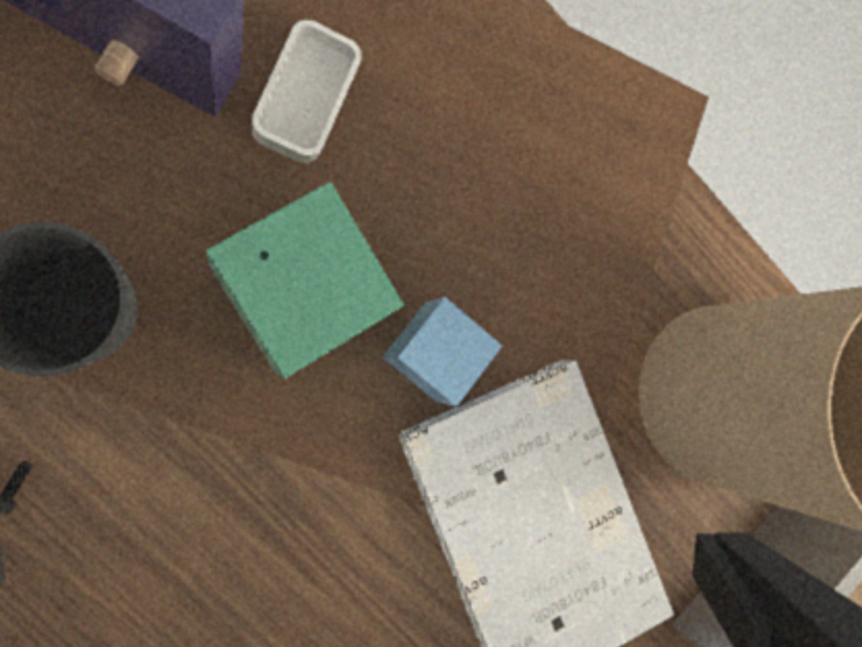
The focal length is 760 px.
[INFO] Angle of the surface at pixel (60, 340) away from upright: 89 degrees
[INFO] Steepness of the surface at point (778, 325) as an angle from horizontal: 89 degrees
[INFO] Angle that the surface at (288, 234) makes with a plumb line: 90 degrees
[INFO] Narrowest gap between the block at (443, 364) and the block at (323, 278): 0.02 m
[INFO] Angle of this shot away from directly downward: 15 degrees
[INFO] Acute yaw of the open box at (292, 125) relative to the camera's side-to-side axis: 68 degrees
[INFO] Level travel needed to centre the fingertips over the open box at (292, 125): 0.20 m
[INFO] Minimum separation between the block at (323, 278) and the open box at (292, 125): 0.03 m
